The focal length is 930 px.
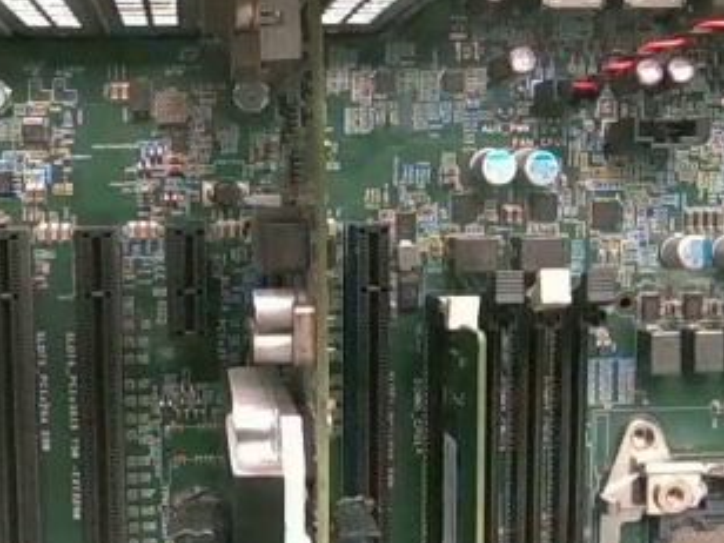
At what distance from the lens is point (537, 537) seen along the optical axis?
23.0 cm

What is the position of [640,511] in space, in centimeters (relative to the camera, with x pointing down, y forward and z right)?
(5.7, 23.4, 6.6)

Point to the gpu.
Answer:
(273,379)

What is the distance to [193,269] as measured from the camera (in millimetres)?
208

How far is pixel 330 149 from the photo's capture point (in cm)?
21.5

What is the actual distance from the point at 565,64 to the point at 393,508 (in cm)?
11.1

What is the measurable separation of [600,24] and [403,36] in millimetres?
45

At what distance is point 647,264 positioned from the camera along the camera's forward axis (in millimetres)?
231

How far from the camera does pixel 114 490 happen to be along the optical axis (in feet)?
0.70

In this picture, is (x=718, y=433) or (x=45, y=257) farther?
(x=718, y=433)

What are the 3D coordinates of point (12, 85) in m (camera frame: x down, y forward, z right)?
(-0.042, 0.199, -0.079)

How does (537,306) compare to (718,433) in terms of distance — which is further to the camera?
(718,433)

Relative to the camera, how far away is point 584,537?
233 millimetres

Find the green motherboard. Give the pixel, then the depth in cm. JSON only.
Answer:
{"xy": [130, 146], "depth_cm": 20.6}

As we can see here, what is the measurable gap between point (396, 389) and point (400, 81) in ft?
0.24

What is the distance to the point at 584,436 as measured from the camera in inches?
9.02

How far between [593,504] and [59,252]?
14.0 centimetres

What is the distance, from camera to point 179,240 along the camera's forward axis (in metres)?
0.21
